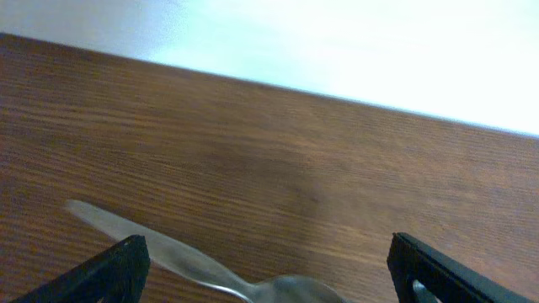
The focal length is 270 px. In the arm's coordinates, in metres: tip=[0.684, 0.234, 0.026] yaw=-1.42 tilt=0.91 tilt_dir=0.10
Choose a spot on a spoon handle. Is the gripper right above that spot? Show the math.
Spoon handle: pixel (173, 253)
Spot straight below the gripper: (263, 256)
Error right in the picture ≈ -0.039 m
Error up in the picture ≈ 0.000 m
Picture right, in the arm's axes = (cos(yaw), sin(yaw)) = (cos(-1.42), sin(-1.42)) = (0.150, -0.989)
Picture up, in the arm's axes = (-sin(yaw), cos(yaw)) = (0.989, 0.150)
Move = error right × picture right + error up × picture up = -0.039 × (0.150, -0.989) + 0.000 × (0.989, 0.150) = (-0.006, 0.039) m
Goal = tip + move = (0.684, 0.234) + (-0.006, 0.039) = (0.678, 0.273) m
Length of the move = √((-0.006)² + 0.039²) = 0.039 m
Lined up (within 0.02 m)? 0.039 ≥ 0.02, so no
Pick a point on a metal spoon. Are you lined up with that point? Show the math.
Metal spoon: pixel (287, 289)
Spot straight below the gripper: (263, 256)
Error right in the picture ≈ 0.010 m
Error up in the picture ≈ -0.013 m
Picture right, in the arm's axes = (cos(yaw), sin(yaw)) = (cos(-1.42), sin(-1.42)) = (0.150, -0.989)
Picture up, in the arm's axes = (-sin(yaw), cos(yaw)) = (0.989, 0.150)
Move = error right × picture right + error up × picture up = 0.010 × (0.150, -0.989) + (-0.013) × (0.989, 0.150) = (-0.011, -0.012) m
Goal = tip + move = (0.684, 0.234) + (-0.011, -0.012) = (0.673, 0.222) m
Length of the move = √((-0.011)² + (-0.012)²) = 0.016 m
Lined up (within 0.02 m)? 0.016 < 0.02, so yes
